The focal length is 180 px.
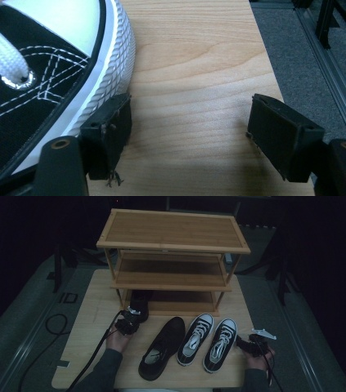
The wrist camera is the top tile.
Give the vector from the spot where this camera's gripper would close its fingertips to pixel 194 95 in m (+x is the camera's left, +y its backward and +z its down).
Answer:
(-0.006, -0.005, -0.010)

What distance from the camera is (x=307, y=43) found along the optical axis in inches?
35.44

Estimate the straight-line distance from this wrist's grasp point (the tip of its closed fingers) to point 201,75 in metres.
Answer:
0.030

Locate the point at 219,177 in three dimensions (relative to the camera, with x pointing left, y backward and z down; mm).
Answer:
(-26, -96, 42)

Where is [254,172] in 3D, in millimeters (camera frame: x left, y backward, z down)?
(-45, -97, 41)

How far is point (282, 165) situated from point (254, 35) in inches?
4.35

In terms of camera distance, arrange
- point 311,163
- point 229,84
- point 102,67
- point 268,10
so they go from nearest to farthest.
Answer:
point 311,163, point 102,67, point 229,84, point 268,10

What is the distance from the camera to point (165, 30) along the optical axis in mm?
147

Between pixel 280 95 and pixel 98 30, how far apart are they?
0.121m

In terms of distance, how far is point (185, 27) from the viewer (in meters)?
0.148

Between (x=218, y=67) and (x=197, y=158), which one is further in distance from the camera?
(x=218, y=67)

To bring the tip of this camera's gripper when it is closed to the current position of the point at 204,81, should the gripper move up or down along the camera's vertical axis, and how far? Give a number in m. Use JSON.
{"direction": "up", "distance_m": 0.020}

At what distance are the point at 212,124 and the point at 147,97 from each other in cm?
4.5

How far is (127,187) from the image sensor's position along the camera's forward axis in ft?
0.305

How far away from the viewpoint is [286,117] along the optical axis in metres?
0.068

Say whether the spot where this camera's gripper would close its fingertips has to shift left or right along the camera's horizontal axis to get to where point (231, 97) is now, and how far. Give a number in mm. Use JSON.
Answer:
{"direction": "right", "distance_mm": 30}

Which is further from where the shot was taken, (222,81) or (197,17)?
(197,17)

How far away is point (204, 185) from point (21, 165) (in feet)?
0.263

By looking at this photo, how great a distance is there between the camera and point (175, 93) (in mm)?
118

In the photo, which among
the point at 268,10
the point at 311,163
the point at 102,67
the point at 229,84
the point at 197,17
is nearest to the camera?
the point at 311,163

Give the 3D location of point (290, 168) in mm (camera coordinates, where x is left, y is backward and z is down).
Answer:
(-45, -66, 27)

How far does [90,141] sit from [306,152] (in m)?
0.077

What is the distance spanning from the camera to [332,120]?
71.0cm

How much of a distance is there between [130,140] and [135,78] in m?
0.044

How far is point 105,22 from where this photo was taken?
4.02 inches

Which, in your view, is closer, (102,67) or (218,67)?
(102,67)

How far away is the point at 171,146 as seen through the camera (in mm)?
103
